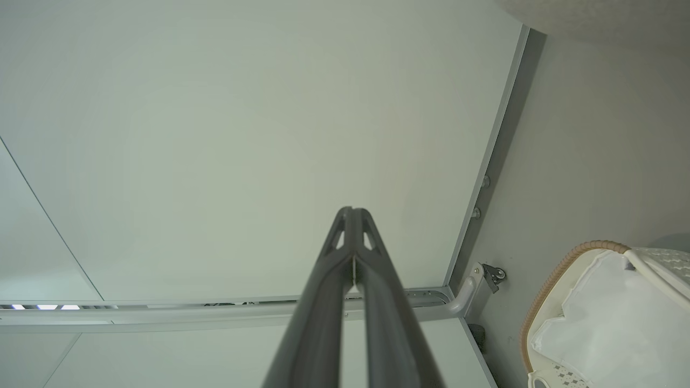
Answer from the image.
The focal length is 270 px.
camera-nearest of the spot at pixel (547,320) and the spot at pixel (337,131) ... the spot at pixel (547,320)
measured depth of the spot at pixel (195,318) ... 31 inches
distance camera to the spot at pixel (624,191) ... 17 inches
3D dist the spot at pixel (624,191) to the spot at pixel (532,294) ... 13 inches
